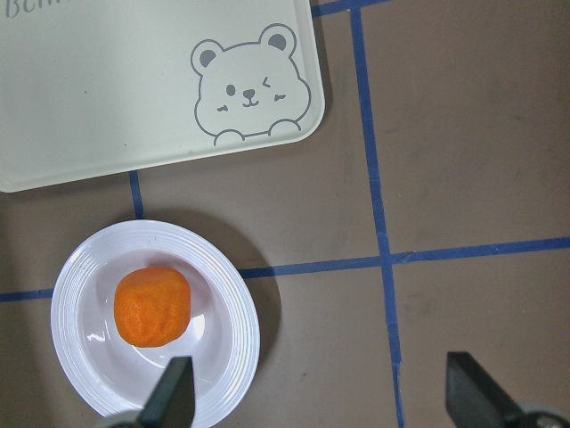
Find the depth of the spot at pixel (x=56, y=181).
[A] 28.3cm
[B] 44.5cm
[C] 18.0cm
B
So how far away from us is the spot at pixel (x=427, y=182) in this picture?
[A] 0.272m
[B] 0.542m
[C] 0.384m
C
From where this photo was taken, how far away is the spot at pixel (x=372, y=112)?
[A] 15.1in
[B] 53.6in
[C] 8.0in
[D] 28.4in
A
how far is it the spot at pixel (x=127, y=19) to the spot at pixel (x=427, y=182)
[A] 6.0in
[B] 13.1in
B
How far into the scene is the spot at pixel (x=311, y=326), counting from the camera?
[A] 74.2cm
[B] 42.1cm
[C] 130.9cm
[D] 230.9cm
B
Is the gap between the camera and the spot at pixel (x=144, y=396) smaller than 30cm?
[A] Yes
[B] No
B
